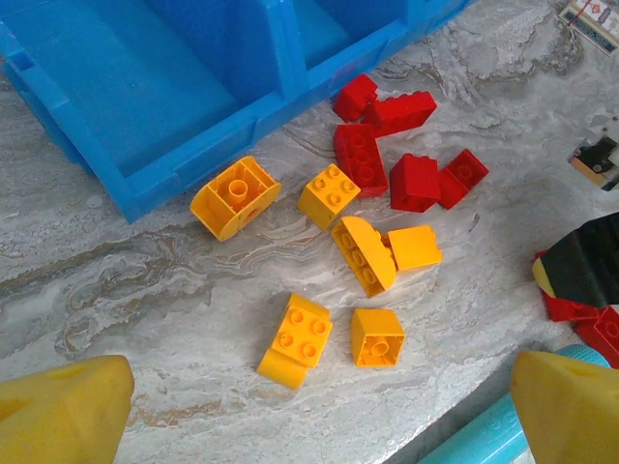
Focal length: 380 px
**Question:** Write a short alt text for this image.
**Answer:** Loose toy bricks lying on a marbled surface beside a blue plastic container.

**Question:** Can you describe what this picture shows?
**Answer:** Red and yellow toy building bricks are scattered on a grey marbled surface next to a blue plastic bin, with yellow gripper tips at the lower corners and a turquoise object at the bottom right.

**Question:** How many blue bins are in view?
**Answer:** Just one.

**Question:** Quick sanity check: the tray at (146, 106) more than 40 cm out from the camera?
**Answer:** No

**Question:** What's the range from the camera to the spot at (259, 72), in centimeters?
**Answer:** 28.8 cm

